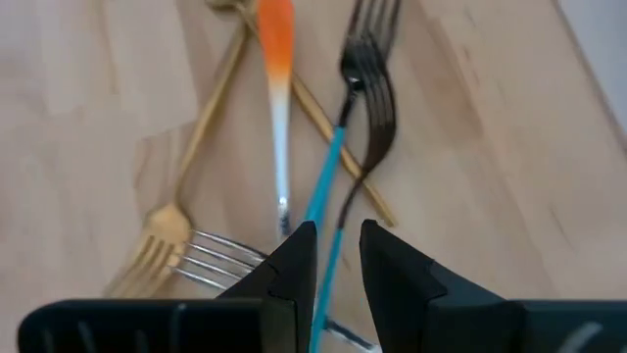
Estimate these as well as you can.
which of point (169,50) and the blue handle @ (329,267) does the camera see from farther away
=> point (169,50)
what is distance between the blue-handled fork @ (337,147) and point (504,46)
Use inches.
=> 4.2 inches
In this picture, how far from the camera is the blue-handled fork @ (337,147) (inches)?
=> 6.5 inches
camera to point (567,18) distance pls
Use inches.
=> 6.6 inches
Point (291,245) — depth (inches)?
=> 3.4 inches
